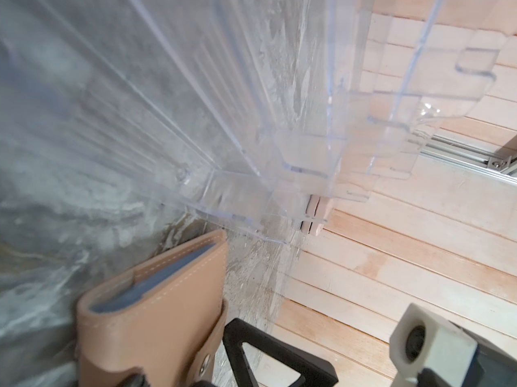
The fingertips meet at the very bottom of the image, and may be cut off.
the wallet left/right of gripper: Left.
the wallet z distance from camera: 0.095 metres.
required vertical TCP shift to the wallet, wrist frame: 0.019 metres up.
